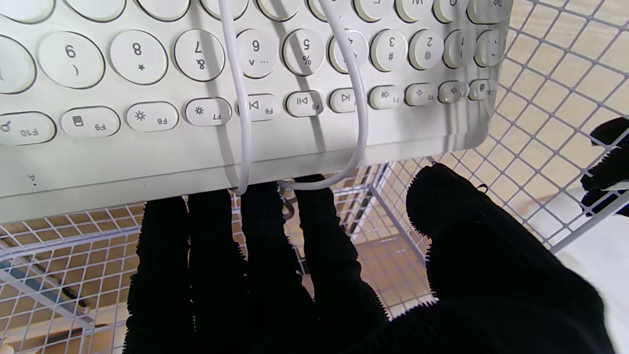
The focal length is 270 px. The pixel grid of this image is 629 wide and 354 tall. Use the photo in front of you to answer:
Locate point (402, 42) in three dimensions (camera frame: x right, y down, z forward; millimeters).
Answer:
(31, -44, 86)

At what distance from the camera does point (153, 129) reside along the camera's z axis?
3.11 inches

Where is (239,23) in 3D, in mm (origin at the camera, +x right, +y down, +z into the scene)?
(-18, -42, 73)

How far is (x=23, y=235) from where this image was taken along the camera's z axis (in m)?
0.185

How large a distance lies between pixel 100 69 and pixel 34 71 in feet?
0.046

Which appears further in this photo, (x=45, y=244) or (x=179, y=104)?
(x=45, y=244)

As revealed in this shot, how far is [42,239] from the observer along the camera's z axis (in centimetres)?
19.2

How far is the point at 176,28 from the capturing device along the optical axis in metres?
0.070

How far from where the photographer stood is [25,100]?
66 mm

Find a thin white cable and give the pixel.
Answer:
(241, 99)

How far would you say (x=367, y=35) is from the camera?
8.3 cm

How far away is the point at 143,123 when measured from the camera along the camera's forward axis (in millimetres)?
77

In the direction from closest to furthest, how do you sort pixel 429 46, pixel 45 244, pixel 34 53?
pixel 34 53, pixel 429 46, pixel 45 244

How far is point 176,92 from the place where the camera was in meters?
0.076

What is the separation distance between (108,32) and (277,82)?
1.73 inches

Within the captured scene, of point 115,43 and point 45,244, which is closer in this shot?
point 115,43

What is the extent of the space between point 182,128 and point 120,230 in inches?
6.73

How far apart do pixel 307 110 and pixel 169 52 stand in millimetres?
42
